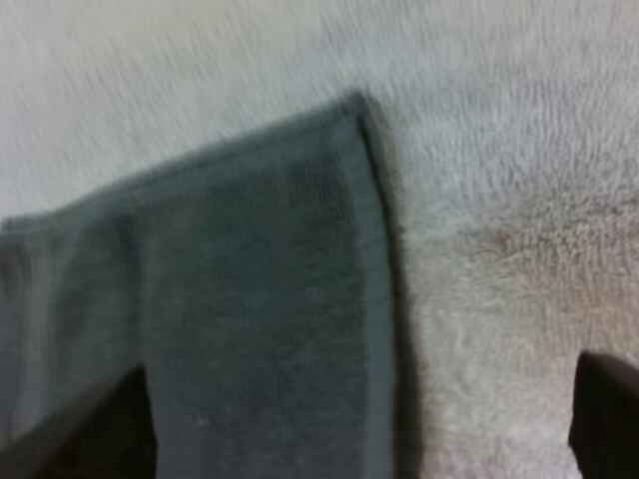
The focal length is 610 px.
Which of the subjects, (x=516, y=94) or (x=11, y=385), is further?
(x=11, y=385)

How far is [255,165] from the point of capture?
0.265m

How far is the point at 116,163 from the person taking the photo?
32.1cm

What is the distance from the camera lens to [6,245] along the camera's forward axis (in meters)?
0.383

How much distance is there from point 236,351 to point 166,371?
0.046 m

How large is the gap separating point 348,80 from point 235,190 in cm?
7.2

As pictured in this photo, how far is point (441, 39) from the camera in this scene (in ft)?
0.713

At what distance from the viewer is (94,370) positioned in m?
0.328

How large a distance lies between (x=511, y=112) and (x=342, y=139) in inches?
2.59

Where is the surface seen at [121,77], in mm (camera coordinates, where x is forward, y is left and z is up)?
(320, 107, 90)

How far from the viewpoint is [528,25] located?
200mm

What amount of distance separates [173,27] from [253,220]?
11.0cm

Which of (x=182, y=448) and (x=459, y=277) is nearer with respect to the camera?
(x=459, y=277)

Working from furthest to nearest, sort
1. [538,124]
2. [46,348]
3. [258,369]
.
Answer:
[46,348], [258,369], [538,124]

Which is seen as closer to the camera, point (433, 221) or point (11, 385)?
point (433, 221)

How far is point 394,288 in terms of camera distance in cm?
22.3

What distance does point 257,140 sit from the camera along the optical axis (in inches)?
10.44

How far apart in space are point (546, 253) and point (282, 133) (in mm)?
120

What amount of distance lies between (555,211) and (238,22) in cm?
16.5

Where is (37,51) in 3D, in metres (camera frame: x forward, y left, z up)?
(0.366, 0.173, 0.118)

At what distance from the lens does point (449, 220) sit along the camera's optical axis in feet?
0.696

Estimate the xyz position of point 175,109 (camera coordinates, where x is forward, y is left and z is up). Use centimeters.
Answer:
(29.6, 7.3, 6.8)

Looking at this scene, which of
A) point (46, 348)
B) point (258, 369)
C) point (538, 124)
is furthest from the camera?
point (46, 348)
